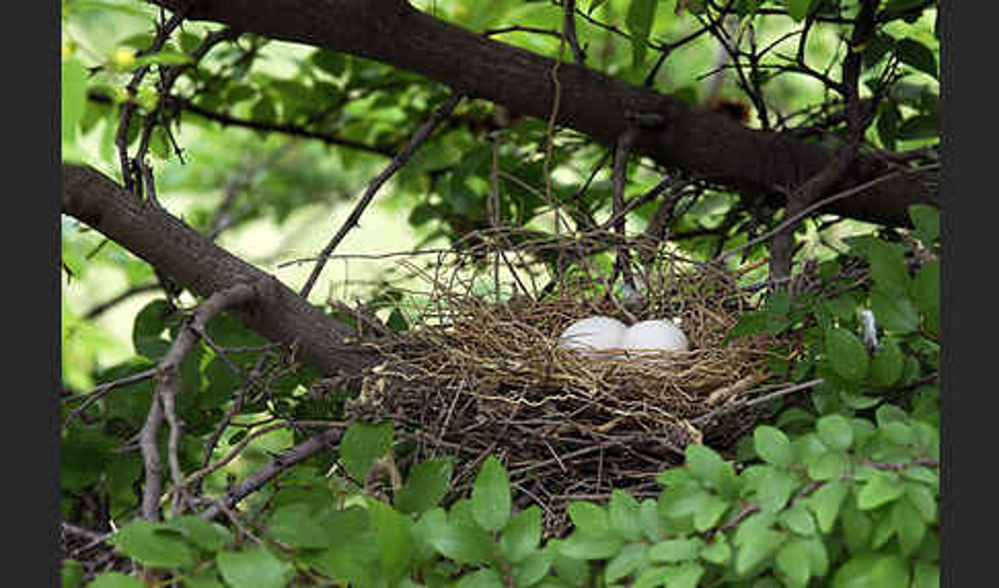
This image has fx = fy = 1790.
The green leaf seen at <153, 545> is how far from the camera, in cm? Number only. 62.4
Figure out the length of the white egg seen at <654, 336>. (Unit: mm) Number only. 32
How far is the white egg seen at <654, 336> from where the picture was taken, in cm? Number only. 90.0
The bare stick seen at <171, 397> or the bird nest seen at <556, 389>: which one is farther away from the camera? bird nest
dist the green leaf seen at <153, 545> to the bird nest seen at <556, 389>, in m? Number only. 0.266
